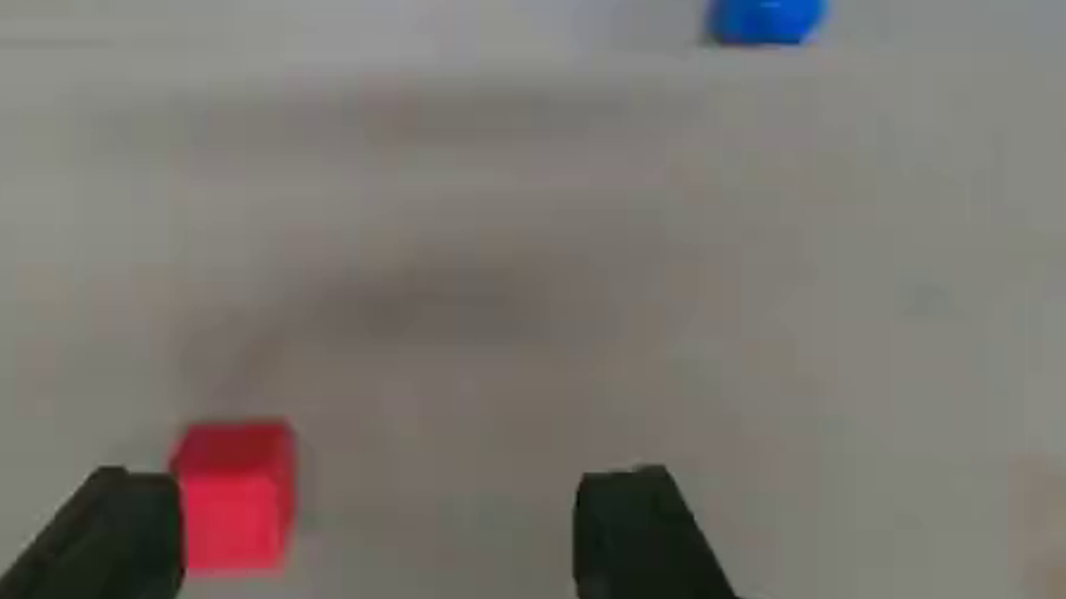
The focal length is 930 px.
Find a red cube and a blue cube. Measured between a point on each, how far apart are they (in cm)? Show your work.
Red cube: pixel (234, 497), depth ≈ 39.1 cm
Blue cube: pixel (769, 3), depth ≈ 36.6 cm
Difference in the image plane ≈ 29.9 cm
Depth difference = 39.1 − 36.6 = 2.5 cm
Total distance = √(difference in the image plane² + depth difference²) = √(29.9² + 2.5²) = 30.0 cm
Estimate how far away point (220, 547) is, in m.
0.394
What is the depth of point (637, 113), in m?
0.410
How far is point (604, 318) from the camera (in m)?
0.433
